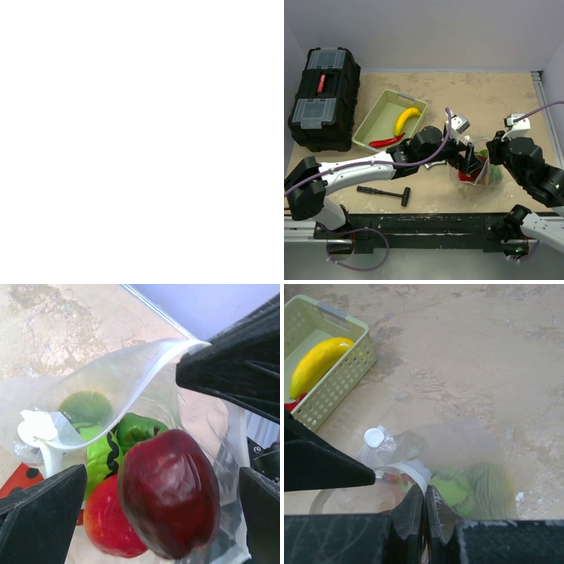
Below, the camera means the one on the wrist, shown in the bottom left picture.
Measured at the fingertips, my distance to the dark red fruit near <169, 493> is 0.8 in.
